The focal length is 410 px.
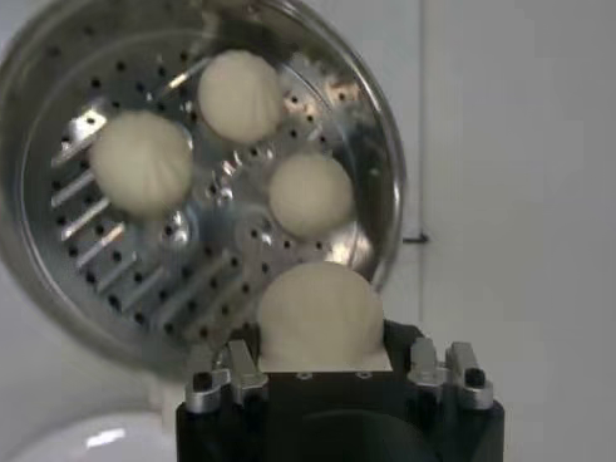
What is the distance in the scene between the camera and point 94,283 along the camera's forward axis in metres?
0.31

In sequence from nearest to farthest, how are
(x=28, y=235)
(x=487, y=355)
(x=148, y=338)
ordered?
1. (x=28, y=235)
2. (x=148, y=338)
3. (x=487, y=355)

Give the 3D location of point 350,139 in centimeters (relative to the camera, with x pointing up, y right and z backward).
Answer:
(8.4, 3.9, -38.6)

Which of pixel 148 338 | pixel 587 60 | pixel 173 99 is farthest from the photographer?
pixel 587 60

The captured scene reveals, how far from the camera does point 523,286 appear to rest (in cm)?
66.6

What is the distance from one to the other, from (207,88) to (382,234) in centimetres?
18.5

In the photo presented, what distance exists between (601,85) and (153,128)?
33.72 inches

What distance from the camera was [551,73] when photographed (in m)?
0.75

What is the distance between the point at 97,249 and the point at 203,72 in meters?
0.18

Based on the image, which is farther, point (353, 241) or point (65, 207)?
point (353, 241)

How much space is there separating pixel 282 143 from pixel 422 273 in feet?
1.04

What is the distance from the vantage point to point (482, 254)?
2.118ft

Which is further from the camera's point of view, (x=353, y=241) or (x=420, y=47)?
(x=420, y=47)

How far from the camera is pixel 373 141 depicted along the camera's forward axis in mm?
369

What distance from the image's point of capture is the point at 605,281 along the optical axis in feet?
2.37

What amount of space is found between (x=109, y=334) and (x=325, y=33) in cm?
29.0

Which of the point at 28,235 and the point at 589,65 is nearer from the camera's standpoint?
the point at 28,235

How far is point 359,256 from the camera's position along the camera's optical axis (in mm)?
359

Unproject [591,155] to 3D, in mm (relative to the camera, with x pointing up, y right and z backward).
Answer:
(138, 516, -751)

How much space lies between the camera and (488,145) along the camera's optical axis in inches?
26.74

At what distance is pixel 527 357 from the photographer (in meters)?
0.65

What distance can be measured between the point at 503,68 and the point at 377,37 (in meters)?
0.24

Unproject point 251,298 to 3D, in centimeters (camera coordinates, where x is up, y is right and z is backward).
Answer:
(-5.8, -4.9, -35.7)
